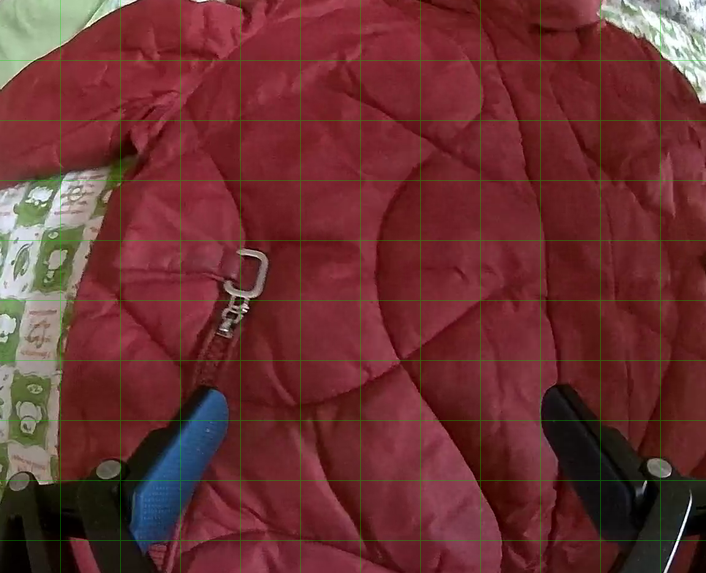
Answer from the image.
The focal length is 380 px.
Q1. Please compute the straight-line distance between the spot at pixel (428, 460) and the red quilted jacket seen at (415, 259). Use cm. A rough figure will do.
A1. Approx. 8 cm

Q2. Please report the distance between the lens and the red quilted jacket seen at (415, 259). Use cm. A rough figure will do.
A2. Approx. 15 cm

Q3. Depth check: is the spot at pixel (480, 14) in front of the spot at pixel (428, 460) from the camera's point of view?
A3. No

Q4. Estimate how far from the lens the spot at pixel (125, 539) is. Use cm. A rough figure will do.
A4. Approx. 5 cm

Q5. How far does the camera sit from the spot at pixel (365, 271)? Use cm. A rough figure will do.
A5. Approx. 15 cm

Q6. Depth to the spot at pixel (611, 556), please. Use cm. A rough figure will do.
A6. Approx. 11 cm

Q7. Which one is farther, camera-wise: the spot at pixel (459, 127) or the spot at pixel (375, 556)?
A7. The spot at pixel (459, 127)

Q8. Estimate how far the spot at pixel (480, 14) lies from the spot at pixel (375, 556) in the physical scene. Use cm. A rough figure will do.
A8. Approx. 34 cm

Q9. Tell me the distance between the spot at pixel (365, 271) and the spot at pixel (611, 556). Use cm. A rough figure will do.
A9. Approx. 18 cm

